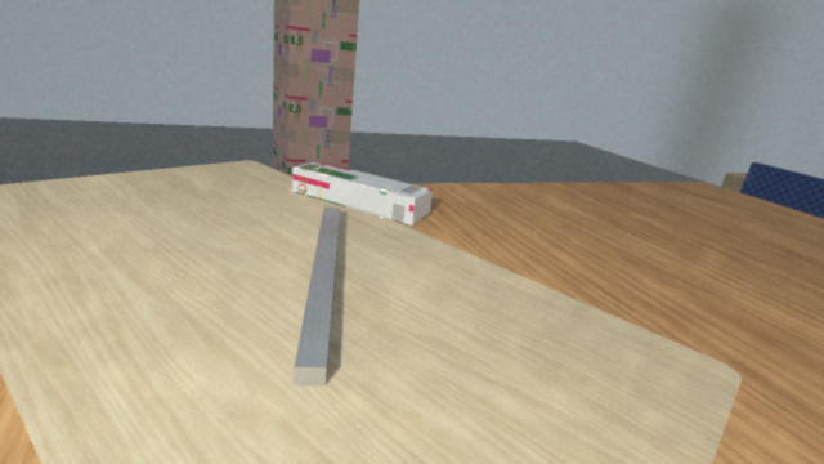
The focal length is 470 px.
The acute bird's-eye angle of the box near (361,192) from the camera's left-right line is 26 degrees.
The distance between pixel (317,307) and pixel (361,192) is 0.163m.
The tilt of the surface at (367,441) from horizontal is 0 degrees.
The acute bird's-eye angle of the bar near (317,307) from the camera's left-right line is 83 degrees.
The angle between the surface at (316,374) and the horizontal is 89 degrees.
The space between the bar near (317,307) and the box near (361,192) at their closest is 0.024m.
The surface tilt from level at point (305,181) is 90 degrees.
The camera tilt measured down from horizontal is 21 degrees.
